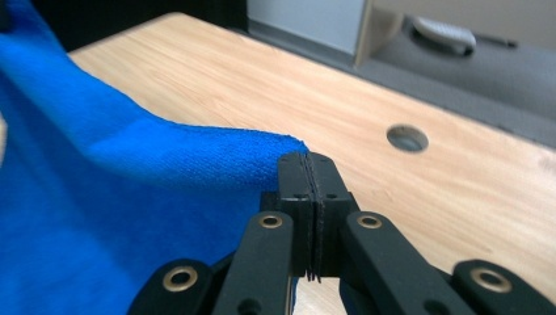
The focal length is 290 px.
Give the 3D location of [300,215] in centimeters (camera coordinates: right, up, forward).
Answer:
(0.6, -1.6, 7.8)

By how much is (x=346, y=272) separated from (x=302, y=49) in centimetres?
170.3

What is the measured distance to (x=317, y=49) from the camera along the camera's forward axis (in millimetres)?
1627

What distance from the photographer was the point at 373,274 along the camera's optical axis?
0.054m

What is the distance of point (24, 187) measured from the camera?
265mm

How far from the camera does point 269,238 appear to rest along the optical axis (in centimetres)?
6.3

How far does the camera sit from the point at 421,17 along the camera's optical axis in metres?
1.279

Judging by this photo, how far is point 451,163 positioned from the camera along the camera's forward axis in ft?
1.063

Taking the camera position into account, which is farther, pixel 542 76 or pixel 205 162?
pixel 542 76

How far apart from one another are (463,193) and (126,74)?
496mm

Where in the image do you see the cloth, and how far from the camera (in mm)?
(99, 197), 261 mm

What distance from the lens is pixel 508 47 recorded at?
5.508 ft

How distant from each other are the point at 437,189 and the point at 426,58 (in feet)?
5.204

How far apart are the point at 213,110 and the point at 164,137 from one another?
25.5cm

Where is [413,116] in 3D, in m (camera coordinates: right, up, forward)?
(0.183, 0.055, 0.381)

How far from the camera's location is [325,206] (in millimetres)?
77

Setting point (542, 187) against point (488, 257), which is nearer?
point (488, 257)

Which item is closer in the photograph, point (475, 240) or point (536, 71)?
point (475, 240)
